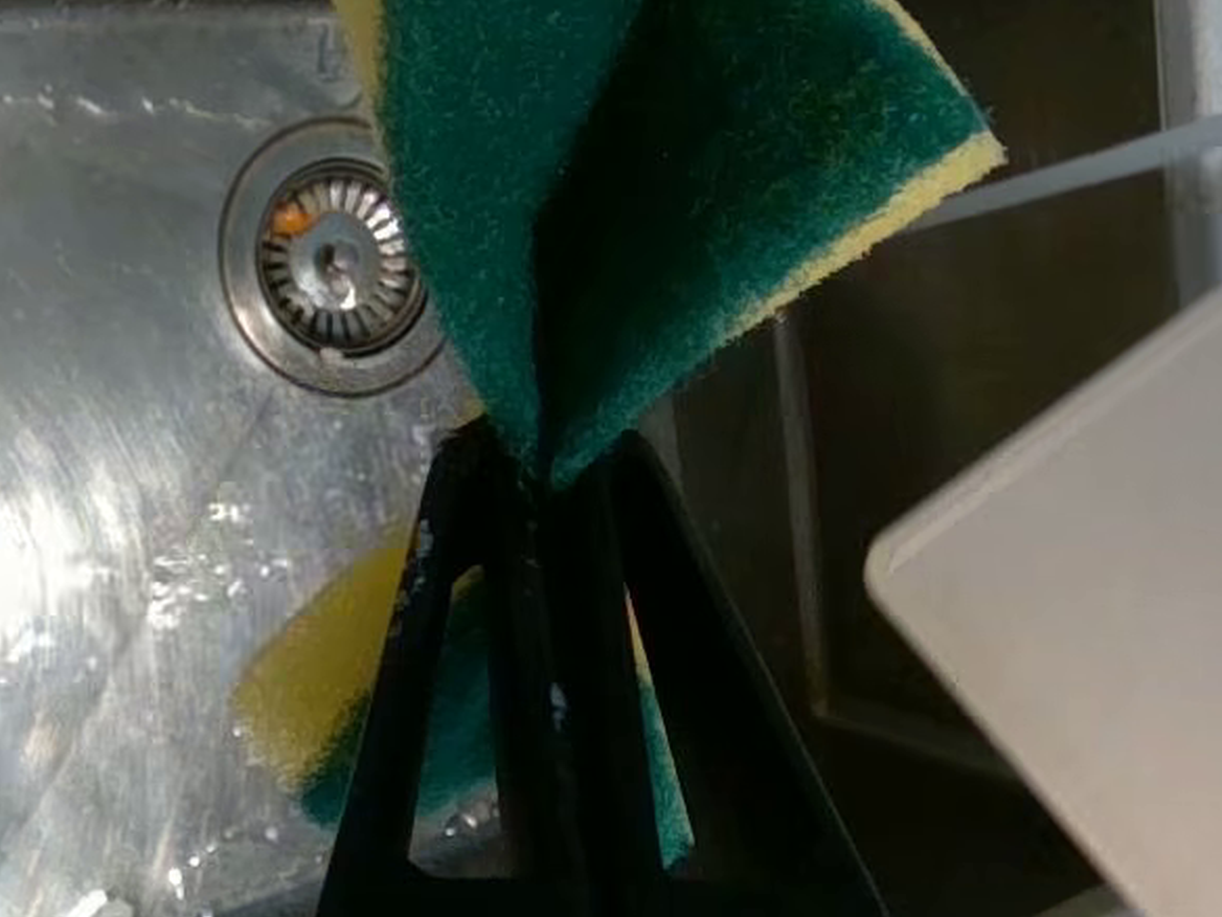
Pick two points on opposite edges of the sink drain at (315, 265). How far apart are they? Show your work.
True span ≈ 10.6 cm
Edges: (272, 139), (359, 393)
Span in the image = sqrt((359 - 272)^2 + (393 - 139)^2) = 268 px
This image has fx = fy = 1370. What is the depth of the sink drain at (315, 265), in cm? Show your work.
Distance = focal length * true span / span in the image = 1370 * 10.6 / 268 = 54.2 cm
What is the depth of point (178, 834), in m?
0.529
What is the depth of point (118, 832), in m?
0.518
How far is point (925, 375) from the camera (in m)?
0.599
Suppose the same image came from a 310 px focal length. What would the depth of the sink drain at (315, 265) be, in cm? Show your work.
Distance = focal length * true span / span in the image = 310 * 10.6 / 268 = 12.3 cm
